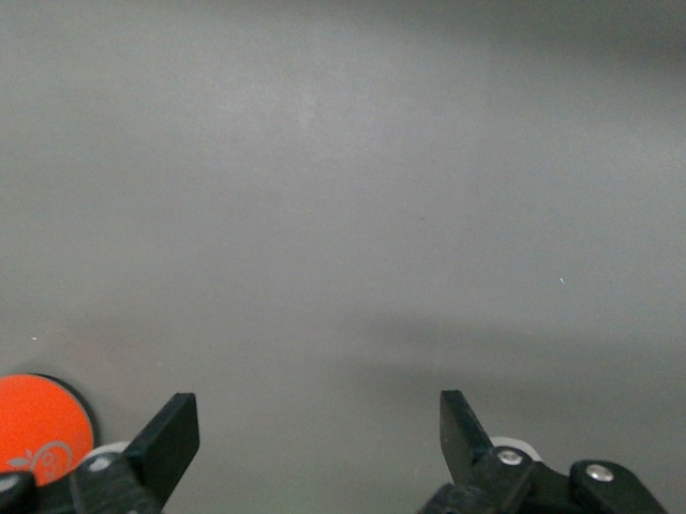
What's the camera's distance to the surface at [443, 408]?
15.4 cm.
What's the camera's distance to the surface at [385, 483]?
57.9 cm.
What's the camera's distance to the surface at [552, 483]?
10.2 cm.
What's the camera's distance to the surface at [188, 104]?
52.4 cm.
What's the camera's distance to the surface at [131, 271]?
56.0 cm.
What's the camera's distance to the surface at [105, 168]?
54.3 cm.
